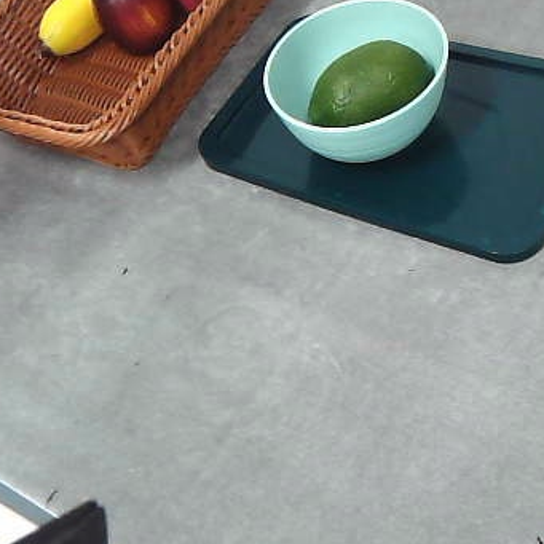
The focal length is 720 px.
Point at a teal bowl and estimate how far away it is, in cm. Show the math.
Location: (286, 66)
Edge pixels: (262, 79), (445, 79)
Span in pixels = 445 - 262 = 183 px
True span: about 11.8 cm
Distance = focal length * true span / span in pixels = 720 * 11.8 / 183 = 46.4 cm
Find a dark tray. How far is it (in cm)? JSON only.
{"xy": [517, 147], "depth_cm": 47.3}
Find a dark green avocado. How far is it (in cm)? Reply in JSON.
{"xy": [369, 82], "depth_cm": 46.2}
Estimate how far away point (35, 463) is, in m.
0.430
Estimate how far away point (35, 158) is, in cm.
56.4
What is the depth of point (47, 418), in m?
0.444
